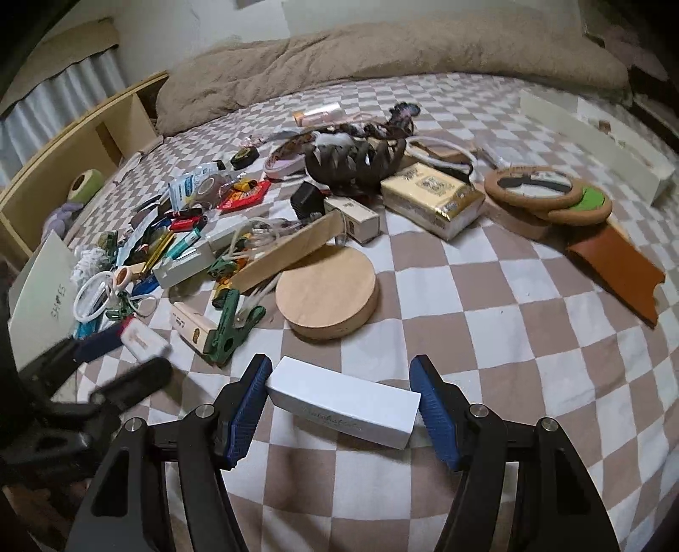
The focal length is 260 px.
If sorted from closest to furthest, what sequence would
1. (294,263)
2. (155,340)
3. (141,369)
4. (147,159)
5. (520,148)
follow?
(141,369)
(155,340)
(294,263)
(520,148)
(147,159)

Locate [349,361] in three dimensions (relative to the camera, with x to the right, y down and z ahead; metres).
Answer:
(0.004, 0.040, 0.149)

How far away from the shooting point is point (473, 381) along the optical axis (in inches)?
4.85

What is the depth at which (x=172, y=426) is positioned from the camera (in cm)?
6.6

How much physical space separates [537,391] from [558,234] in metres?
0.137

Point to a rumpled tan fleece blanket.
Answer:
(382, 47)

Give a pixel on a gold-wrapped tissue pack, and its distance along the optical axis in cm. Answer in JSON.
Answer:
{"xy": [433, 200], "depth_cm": 17.9}

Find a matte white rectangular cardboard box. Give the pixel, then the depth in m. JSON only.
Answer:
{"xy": [344, 401], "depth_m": 0.096}

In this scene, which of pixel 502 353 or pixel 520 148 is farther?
pixel 520 148

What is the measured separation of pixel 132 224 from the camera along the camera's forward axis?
320mm

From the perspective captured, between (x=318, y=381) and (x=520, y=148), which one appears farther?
(x=520, y=148)

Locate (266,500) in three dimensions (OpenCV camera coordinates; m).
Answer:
(-0.041, 0.114, 0.107)

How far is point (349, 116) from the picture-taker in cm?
37.9

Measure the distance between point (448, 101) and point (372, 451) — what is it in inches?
22.34

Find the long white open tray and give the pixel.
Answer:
(594, 140)

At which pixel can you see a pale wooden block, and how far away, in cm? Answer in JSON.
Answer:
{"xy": [289, 255], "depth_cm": 17.7}

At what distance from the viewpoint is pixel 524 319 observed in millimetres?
135

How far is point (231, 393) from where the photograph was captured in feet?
0.274

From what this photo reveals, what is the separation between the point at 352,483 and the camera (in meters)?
0.107

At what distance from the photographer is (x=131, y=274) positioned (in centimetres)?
25.1

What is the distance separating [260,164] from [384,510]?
1.388 feet

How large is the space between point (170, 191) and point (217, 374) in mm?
349
